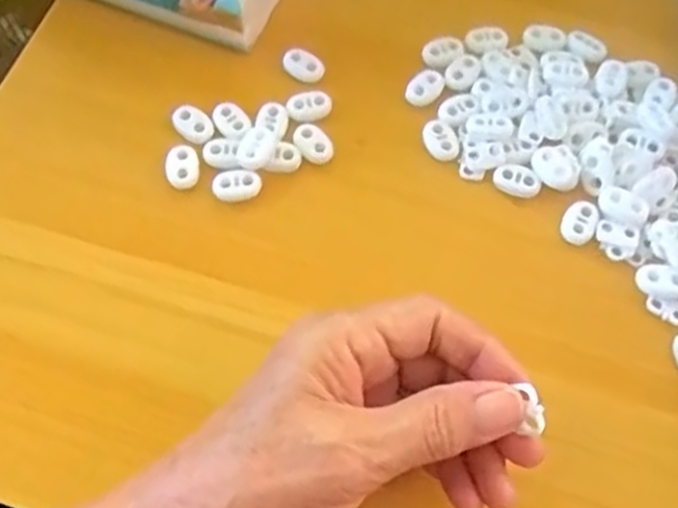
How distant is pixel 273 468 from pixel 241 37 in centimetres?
22.8

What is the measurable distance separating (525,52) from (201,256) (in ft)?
0.654

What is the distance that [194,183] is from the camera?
34.7cm

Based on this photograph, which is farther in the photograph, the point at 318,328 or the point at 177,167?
the point at 177,167

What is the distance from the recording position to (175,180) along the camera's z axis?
34.4 centimetres

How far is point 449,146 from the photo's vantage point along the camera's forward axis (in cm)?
35.9

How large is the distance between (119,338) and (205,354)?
0.122 feet

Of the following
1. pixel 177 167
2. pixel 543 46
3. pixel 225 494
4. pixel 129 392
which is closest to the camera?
pixel 225 494

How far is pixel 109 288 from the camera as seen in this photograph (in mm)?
315

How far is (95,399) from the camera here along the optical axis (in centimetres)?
30.4

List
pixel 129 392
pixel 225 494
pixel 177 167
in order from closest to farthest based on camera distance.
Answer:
pixel 225 494 < pixel 129 392 < pixel 177 167

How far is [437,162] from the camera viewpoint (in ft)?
1.182

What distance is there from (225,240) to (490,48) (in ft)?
0.565

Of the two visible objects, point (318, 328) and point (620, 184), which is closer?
point (318, 328)

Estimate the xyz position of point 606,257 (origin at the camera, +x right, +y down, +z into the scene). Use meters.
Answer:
(0.122, 0.002, 0.341)

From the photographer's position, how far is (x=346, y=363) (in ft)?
0.813

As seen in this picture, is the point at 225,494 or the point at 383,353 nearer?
the point at 225,494

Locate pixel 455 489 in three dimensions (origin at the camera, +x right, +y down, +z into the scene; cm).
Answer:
(4.2, 8.4, 26.6)

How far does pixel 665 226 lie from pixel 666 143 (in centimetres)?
4.9

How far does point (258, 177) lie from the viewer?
34.7 cm

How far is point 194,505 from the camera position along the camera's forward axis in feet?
0.756

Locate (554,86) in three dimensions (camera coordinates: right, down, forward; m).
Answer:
(0.108, -0.085, 0.374)

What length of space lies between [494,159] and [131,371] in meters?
0.193
